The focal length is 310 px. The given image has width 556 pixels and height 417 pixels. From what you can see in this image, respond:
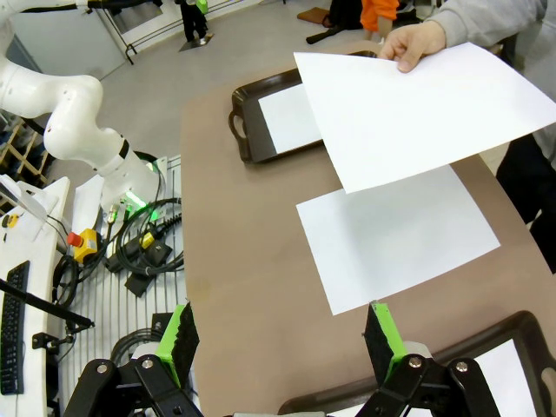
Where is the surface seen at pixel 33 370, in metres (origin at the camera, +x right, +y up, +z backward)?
(-0.665, -0.416, -0.581)

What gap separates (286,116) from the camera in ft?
2.236

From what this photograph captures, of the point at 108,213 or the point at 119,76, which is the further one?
the point at 119,76

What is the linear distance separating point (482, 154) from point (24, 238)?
221.7cm

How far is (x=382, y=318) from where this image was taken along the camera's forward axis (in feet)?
0.378

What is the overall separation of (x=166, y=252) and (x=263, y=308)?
1.238ft

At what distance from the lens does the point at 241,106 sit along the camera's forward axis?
735 millimetres

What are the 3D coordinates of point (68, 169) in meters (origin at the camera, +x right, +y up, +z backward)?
(-2.027, 0.452, -2.518)

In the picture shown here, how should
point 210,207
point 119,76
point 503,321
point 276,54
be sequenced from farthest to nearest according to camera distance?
point 119,76, point 276,54, point 210,207, point 503,321

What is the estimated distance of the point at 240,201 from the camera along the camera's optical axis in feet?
1.952

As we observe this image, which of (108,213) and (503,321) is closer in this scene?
(503,321)

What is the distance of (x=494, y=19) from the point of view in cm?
35.6

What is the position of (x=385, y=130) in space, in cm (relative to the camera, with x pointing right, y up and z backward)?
(11.6, 9.4, -32.0)

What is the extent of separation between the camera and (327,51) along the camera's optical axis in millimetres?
808

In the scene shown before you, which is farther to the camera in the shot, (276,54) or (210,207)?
(276,54)

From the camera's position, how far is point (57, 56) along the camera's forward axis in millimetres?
2975

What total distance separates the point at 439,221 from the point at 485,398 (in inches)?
17.84

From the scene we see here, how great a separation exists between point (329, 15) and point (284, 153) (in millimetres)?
2478

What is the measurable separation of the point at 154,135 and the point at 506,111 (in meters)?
2.449

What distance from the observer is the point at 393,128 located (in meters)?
0.321

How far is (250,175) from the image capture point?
0.623 metres

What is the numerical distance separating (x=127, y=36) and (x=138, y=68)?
65.7 cm

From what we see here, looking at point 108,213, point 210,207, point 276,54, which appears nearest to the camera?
point 210,207
